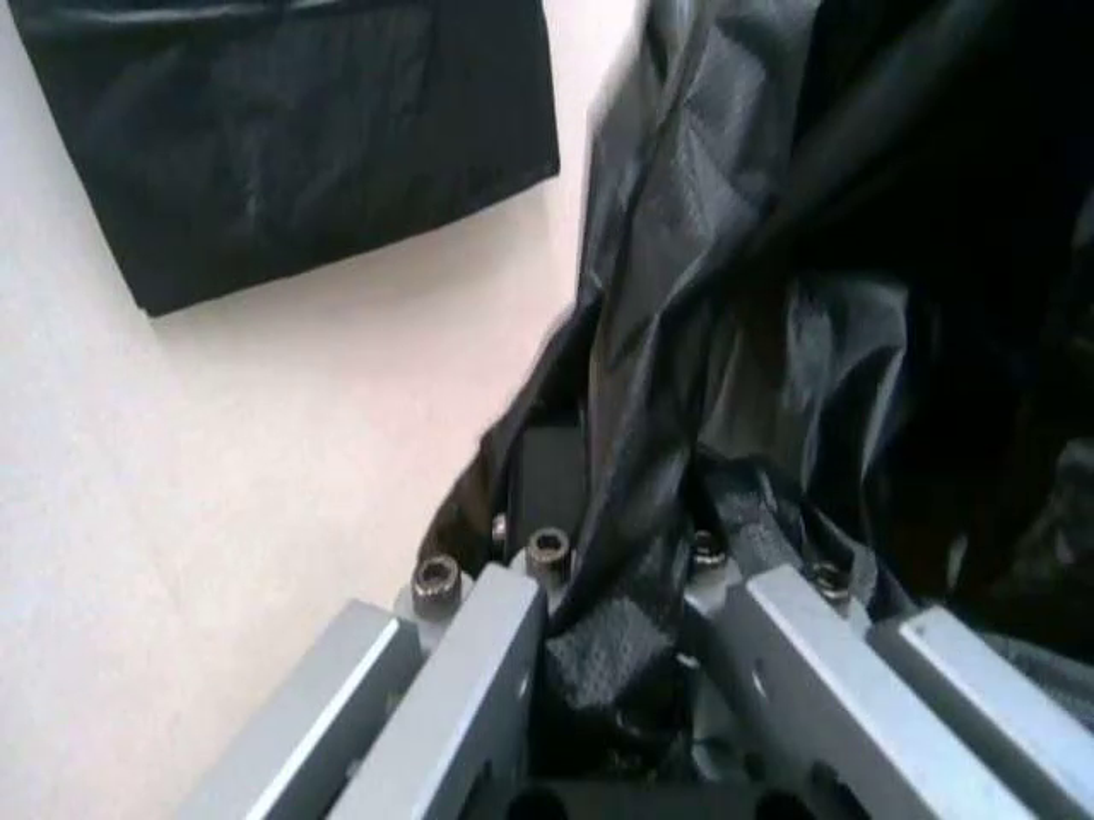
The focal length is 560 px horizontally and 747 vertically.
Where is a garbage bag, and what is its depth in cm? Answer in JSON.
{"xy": [252, 144], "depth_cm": 33.5}
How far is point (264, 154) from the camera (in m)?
0.340
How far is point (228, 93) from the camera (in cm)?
32.2
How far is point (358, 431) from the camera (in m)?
0.459
